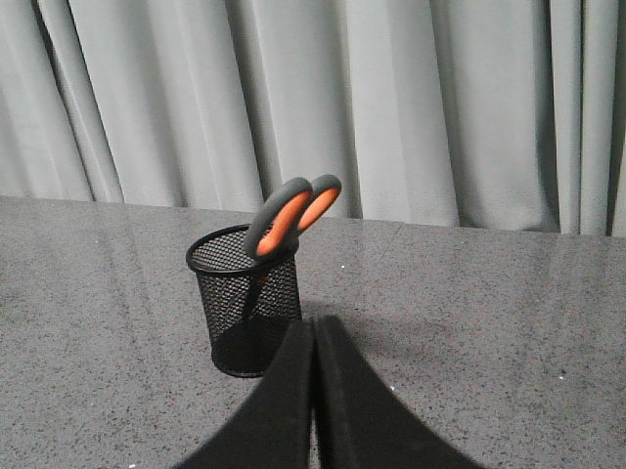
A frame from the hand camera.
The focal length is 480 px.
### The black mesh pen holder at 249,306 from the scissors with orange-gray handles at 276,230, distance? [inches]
About 2.5 inches.

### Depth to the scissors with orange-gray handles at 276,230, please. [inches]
I'd say 12.9 inches.

